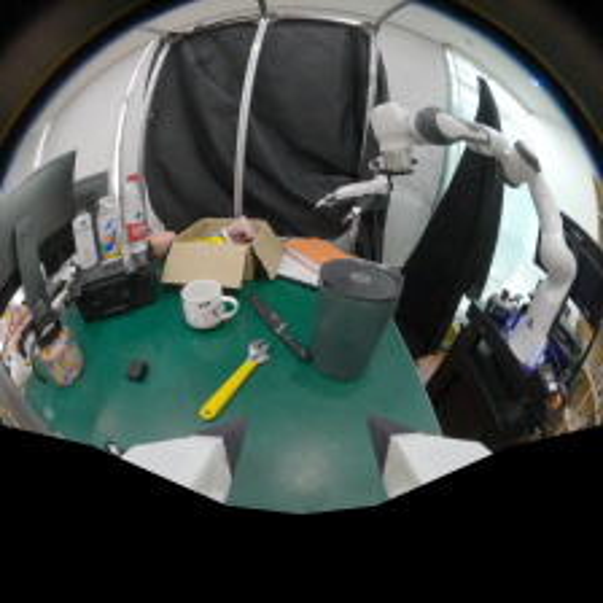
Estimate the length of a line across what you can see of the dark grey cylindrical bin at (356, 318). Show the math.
Real size ≈ 10.9 cm
Edge pixels: (317, 314), (386, 324)
Size in pixels = √((386 − 317)² + (324 − 314)²) = 70 px
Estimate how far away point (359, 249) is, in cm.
93.7
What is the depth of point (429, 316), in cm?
128.7
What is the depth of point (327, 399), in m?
0.38
